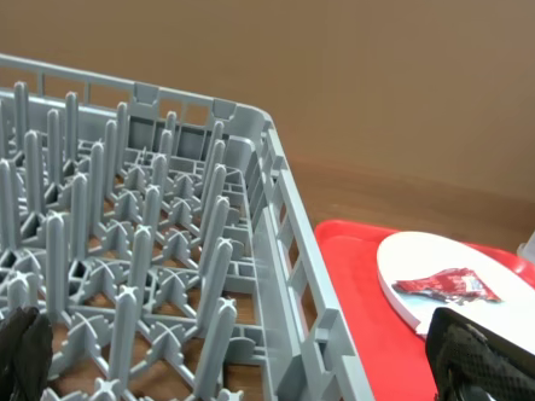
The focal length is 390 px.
In the left-right direction, the red tray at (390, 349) is displaced from the claw by 12.7 centimetres to the right.
Measured sideways from the fingers, the position of the red sachet wrapper is 22.0 centimetres to the right.
The gripper's vertical error to the red tray, expressed in its own frame, is 19.2 centimetres down.
Distance from the fingertips to the plate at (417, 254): 40.6 centimetres.
Depth-wise, along the approach, the red tray lies in front of the fingers by 16.4 centimetres.
